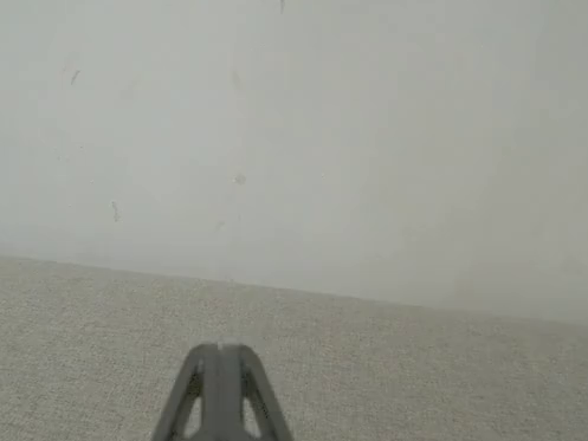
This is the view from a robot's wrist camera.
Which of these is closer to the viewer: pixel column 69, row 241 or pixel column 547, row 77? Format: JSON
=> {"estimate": "pixel column 547, row 77"}
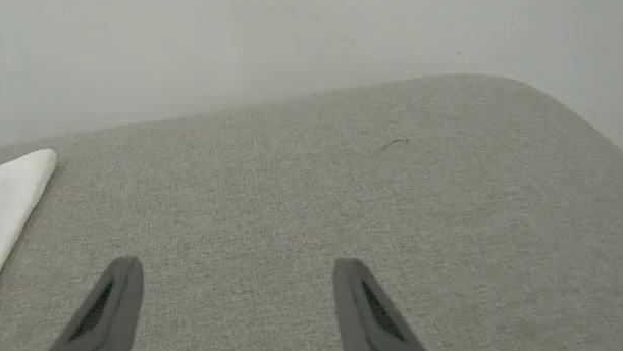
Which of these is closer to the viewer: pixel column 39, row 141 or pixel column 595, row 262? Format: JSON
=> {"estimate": "pixel column 595, row 262"}
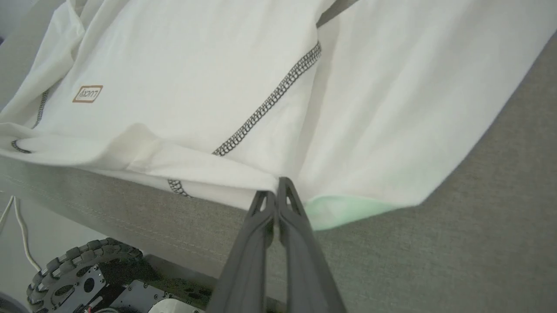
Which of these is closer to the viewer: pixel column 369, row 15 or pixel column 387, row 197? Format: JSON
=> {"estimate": "pixel column 387, row 197"}
